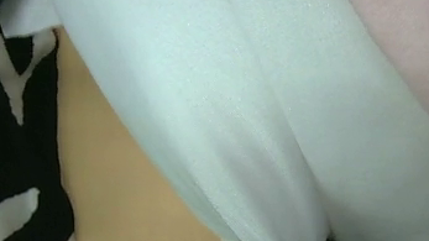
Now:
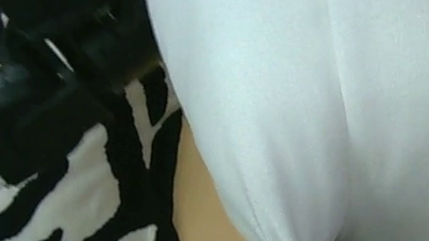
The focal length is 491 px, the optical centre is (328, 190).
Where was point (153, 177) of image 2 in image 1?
[29, 134]
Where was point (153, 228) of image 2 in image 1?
[35, 191]
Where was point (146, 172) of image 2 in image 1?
[19, 129]
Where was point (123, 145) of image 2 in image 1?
out of view
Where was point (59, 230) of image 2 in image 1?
out of view
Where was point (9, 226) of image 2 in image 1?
out of view
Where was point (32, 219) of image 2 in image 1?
out of view
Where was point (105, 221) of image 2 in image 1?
out of view
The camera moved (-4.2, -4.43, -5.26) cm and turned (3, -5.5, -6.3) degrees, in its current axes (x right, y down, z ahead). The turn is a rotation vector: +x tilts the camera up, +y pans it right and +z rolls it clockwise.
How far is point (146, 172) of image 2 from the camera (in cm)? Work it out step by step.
Same point in image 1: (19, 129)
Lens distortion: too large to triangulate
Depth by eye ≈ 55.4 cm
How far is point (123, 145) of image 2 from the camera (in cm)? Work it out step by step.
Same point in image 1: out of view, so can't triangulate
Depth by eye ≈ 53.1 cm
